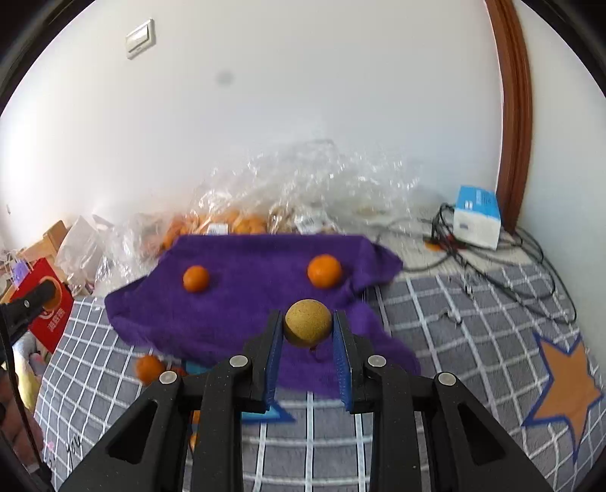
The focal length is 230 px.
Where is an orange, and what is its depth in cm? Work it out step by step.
Pixel: (325, 272)
Opposite edges: (307, 271), (342, 271)
Size in pixels = 342 - 307 = 35 px
Real size ≈ 4.2 cm
Depth = focal length · real size / size in pixels = 230 · 4.2 / 35 = 27.6 cm
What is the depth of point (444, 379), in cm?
6.1
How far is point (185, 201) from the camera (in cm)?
49.5
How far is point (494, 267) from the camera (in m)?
0.27
